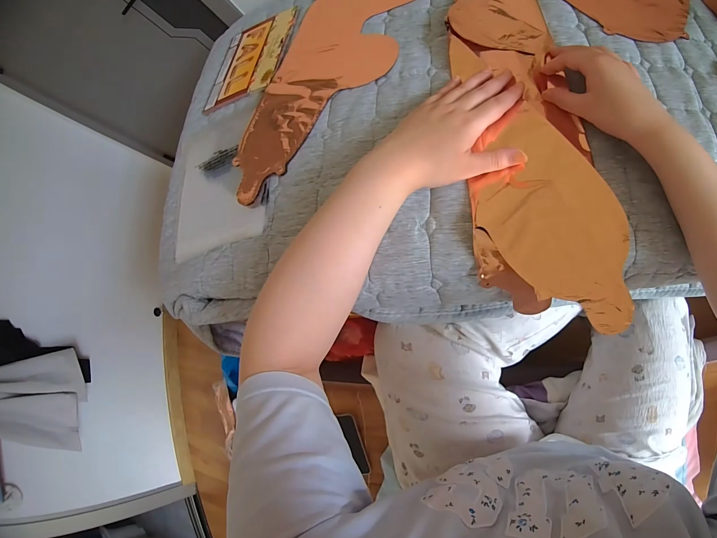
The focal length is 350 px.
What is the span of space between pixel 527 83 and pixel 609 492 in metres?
0.438

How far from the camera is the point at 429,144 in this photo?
0.991ft

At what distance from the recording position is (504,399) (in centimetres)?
47.3

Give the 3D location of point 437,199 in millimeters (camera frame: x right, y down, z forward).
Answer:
(76, -68, 328)

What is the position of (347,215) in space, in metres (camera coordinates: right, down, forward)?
(-0.010, -0.047, 0.304)

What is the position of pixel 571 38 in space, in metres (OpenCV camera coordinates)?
(0.230, -0.276, 0.280)

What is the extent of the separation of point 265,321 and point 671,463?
0.615 metres

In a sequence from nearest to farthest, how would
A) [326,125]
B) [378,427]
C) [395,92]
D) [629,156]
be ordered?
1. [629,156]
2. [395,92]
3. [326,125]
4. [378,427]

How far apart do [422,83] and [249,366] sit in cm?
36.2

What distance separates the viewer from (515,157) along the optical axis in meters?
0.283

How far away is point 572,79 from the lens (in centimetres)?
27.6

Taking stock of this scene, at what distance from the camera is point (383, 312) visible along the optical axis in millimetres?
421

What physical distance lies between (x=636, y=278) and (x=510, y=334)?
0.737 ft

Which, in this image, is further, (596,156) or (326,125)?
(326,125)

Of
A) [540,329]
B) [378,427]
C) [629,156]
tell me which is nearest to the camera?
[629,156]

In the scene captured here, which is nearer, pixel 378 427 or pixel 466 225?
pixel 466 225

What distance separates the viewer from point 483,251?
0.964 feet

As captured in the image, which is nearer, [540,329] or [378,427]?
[540,329]

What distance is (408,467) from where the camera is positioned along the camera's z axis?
0.477 metres

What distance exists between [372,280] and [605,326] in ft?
0.740

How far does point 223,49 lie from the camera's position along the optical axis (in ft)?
1.842

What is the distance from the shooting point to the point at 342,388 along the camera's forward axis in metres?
0.685

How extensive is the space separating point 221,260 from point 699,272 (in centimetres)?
54.8
